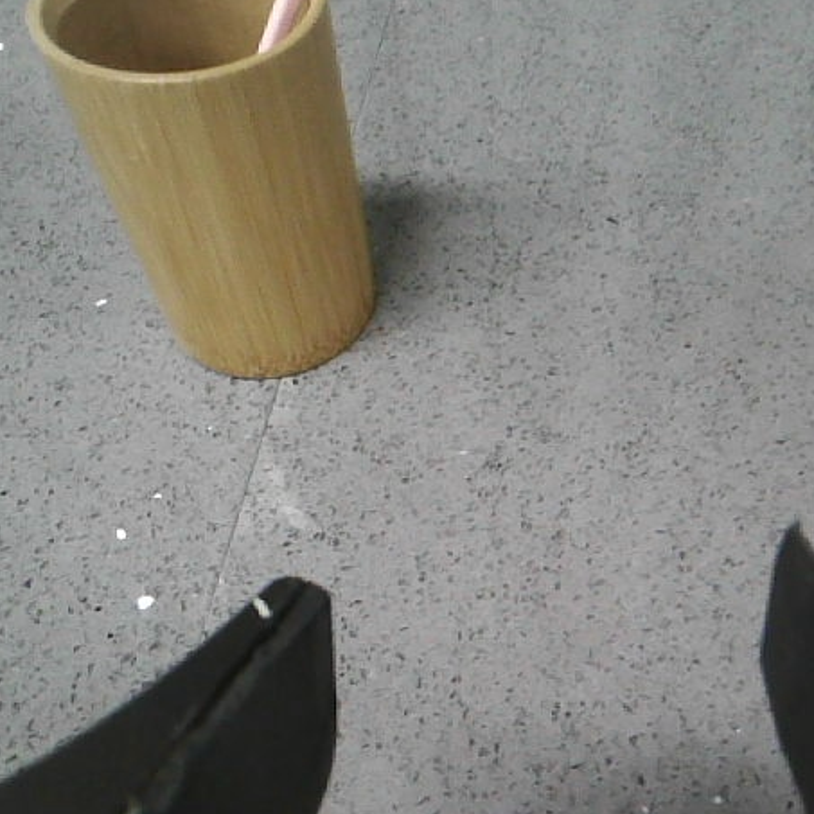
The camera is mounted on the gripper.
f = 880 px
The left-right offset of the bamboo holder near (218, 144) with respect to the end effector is 9.0 cm to the left.
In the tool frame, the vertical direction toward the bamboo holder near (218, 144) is up.
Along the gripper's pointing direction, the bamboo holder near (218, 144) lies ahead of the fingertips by 15.7 cm.
